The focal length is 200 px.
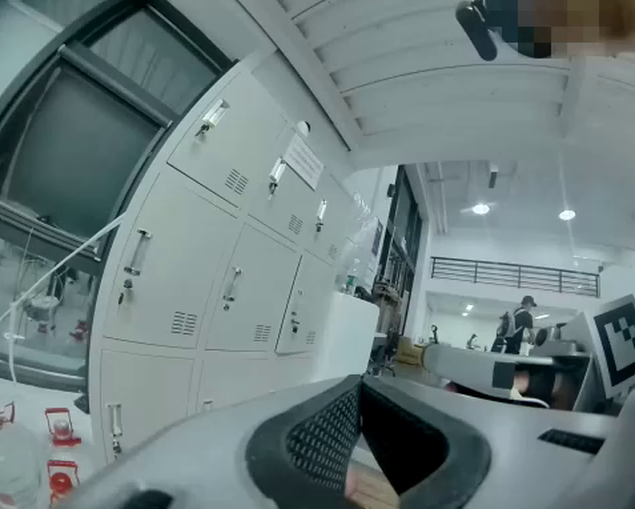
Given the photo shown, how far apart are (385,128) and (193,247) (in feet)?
6.480

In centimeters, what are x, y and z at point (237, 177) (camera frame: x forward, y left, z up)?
(64.9, 26.5, 25.1)

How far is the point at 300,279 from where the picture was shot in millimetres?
896

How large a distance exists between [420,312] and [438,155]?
14.204 ft

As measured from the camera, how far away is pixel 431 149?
4.799 ft

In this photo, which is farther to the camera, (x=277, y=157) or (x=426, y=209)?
(x=426, y=209)

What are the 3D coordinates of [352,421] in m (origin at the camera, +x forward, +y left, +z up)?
(0.081, -0.014, -0.085)

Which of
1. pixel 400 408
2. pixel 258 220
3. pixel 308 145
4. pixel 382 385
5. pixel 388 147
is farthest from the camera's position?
pixel 388 147

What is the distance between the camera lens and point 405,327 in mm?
4647

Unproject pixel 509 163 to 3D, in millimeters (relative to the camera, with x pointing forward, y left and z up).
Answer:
(2594, -3443, 1861)

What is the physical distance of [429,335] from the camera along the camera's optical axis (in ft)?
15.014

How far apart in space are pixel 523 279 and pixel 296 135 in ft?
18.728

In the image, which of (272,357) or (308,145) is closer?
(272,357)

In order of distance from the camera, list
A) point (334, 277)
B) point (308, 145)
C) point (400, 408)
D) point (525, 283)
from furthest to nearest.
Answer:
point (525, 283) > point (334, 277) > point (308, 145) > point (400, 408)

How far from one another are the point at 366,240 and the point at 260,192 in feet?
2.946

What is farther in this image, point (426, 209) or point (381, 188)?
point (426, 209)

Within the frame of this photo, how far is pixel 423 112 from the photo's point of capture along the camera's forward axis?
1.387 metres

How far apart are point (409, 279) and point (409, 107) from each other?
422.7 centimetres

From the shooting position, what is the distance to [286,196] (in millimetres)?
818

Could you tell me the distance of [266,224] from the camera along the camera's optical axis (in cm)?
75.2

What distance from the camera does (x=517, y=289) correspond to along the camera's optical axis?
3.361 m

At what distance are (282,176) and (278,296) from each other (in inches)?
18.66

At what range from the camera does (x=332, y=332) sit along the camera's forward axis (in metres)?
1.047
